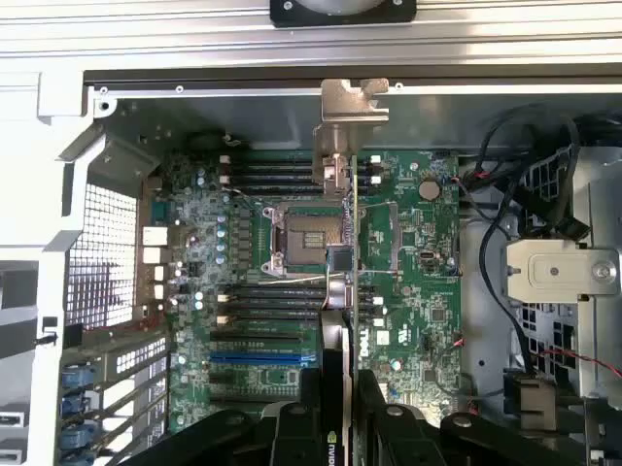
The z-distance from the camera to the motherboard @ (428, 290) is 36.3 centimetres.
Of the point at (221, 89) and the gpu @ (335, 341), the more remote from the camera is the point at (221, 89).
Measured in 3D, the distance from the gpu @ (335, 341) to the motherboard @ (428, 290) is 25.3 centimetres.
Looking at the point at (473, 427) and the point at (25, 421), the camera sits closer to the point at (473, 427).
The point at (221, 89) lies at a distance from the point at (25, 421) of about 38.4 centimetres.
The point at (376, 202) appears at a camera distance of 37.3 centimetres.
